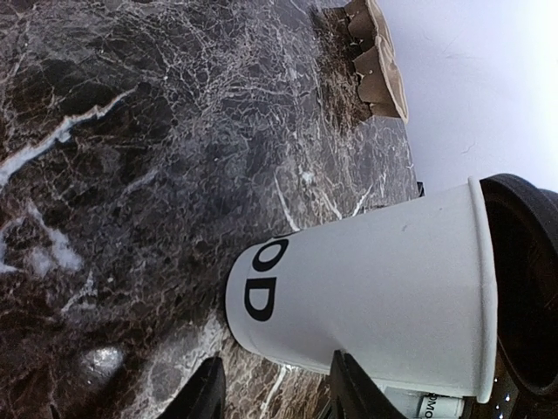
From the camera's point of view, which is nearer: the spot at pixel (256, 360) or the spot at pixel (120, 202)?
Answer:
the spot at pixel (120, 202)
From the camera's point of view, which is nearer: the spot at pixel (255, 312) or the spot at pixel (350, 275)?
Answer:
the spot at pixel (350, 275)
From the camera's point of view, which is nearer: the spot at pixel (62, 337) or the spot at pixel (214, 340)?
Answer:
the spot at pixel (62, 337)
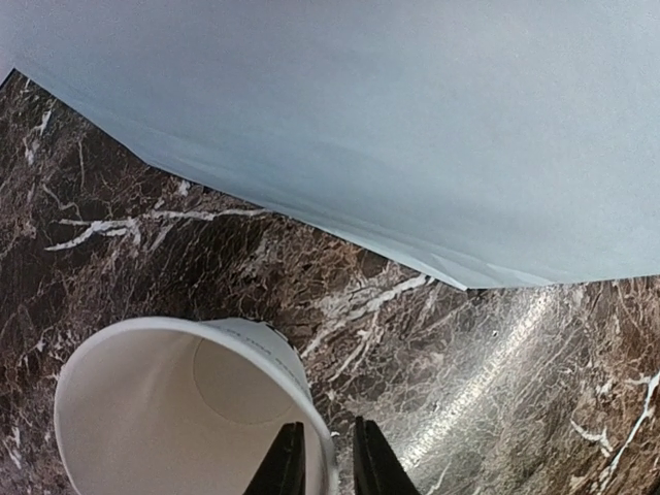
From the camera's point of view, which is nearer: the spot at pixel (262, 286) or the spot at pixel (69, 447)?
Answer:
the spot at pixel (69, 447)
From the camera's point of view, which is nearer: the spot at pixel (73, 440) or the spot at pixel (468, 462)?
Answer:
the spot at pixel (73, 440)
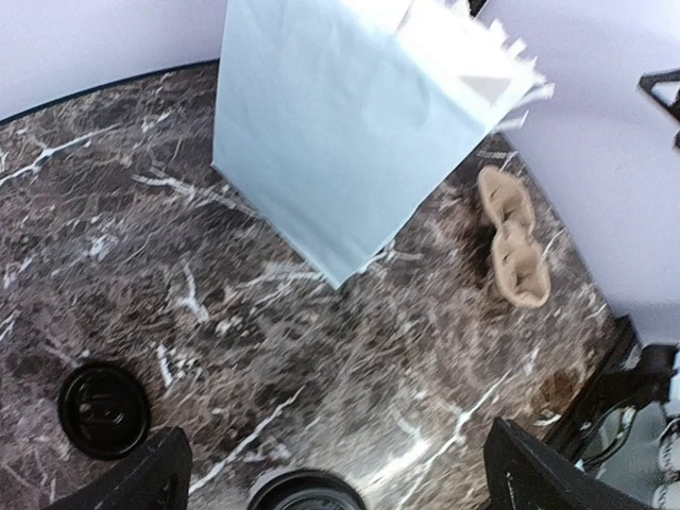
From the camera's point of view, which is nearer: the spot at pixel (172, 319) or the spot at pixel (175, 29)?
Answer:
the spot at pixel (172, 319)
